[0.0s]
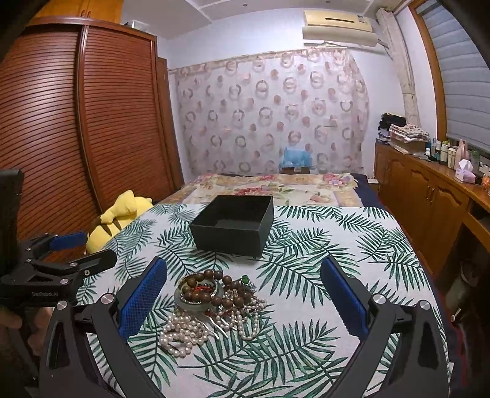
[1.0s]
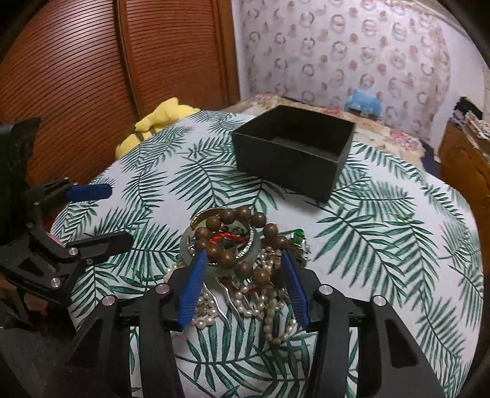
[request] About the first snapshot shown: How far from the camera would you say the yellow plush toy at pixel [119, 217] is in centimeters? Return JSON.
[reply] {"result_cm": 70.5}
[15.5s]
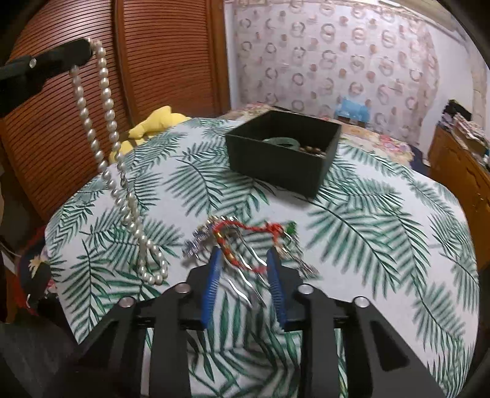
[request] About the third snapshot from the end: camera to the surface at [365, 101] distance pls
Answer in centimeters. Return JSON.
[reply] {"result_cm": 154.9}
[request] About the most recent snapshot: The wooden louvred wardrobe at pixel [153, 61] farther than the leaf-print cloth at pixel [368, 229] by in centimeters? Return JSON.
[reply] {"result_cm": 54.3}
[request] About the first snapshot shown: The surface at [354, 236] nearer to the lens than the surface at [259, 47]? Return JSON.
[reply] {"result": true}
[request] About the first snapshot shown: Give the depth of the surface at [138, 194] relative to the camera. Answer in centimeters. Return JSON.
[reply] {"result_cm": 114.6}
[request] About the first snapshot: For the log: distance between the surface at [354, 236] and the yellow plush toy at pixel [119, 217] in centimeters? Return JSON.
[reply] {"result_cm": 85.7}
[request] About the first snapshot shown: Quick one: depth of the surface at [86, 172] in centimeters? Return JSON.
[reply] {"result_cm": 75.9}
